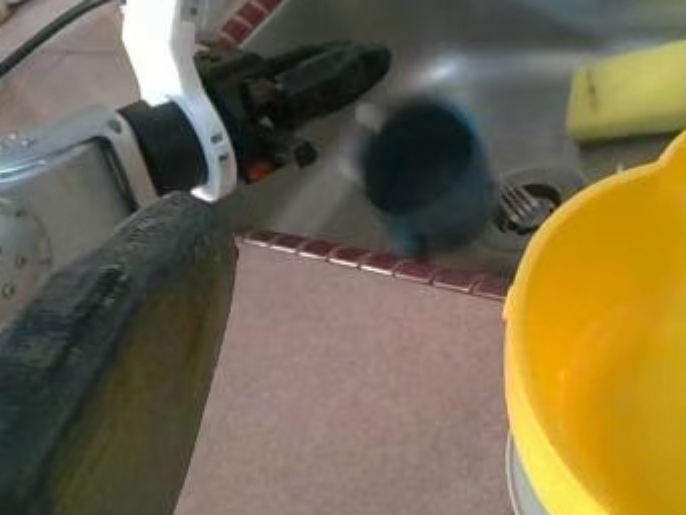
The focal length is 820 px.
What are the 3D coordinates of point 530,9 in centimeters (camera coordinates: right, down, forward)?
(14.7, -19.6, 60.7)

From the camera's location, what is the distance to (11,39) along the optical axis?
81.4 cm

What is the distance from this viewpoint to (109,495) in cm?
7.1

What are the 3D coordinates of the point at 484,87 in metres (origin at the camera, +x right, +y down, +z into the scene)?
(0.120, -0.145, 0.666)

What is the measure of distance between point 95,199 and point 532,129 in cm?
38.3

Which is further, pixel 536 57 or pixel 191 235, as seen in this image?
pixel 536 57

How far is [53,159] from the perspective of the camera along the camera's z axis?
12.64 inches

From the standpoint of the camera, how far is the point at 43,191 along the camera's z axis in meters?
0.317

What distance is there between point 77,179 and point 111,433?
27.3 centimetres

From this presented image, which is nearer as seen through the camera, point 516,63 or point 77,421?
point 77,421

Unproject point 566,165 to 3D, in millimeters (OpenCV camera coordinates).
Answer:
(164, -68, 573)

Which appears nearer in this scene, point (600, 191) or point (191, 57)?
point (600, 191)

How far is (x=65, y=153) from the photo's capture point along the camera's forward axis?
32.5 cm

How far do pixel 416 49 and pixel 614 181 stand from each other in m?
0.515

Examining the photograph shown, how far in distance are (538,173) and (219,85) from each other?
0.300 meters

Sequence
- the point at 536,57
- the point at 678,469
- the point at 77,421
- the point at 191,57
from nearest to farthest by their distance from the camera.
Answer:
the point at 77,421
the point at 678,469
the point at 191,57
the point at 536,57

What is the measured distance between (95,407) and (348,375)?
251mm

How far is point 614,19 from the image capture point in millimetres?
567

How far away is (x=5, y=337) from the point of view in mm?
71

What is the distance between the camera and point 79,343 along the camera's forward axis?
0.070 metres

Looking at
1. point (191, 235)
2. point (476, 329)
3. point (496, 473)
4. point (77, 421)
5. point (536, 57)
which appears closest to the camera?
point (77, 421)

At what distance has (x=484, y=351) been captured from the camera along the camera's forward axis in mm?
291

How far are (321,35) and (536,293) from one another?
0.508m
